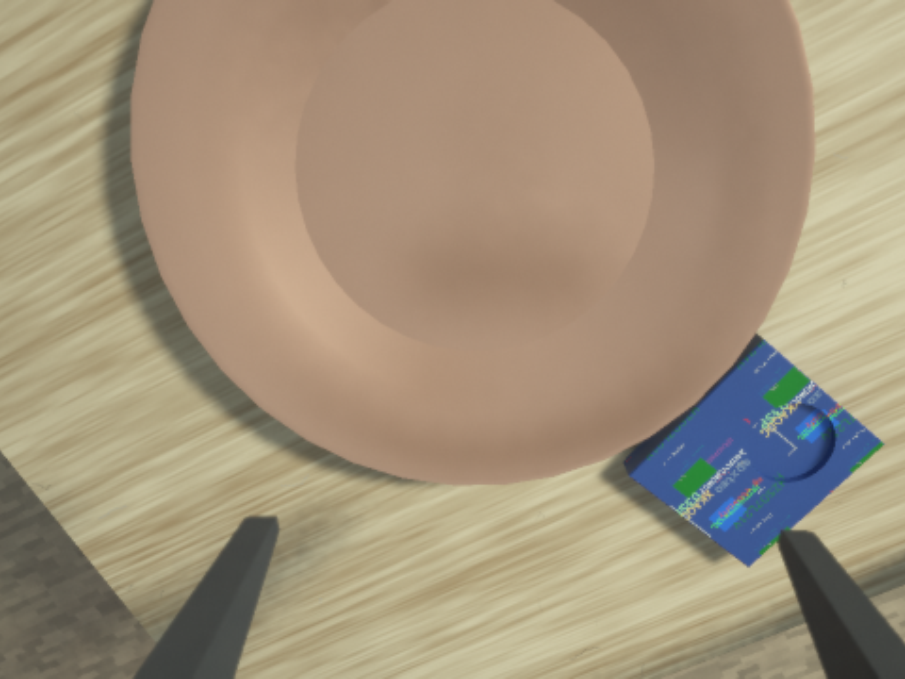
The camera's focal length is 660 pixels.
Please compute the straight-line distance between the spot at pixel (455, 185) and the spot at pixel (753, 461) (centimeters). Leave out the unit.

17

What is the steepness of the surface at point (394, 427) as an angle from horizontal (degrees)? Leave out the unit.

27

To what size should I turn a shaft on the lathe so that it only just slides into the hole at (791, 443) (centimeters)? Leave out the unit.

4

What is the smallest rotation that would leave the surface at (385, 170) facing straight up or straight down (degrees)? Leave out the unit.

0

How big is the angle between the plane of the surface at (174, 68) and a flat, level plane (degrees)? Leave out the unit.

27

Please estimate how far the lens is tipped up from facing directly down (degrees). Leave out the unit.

18

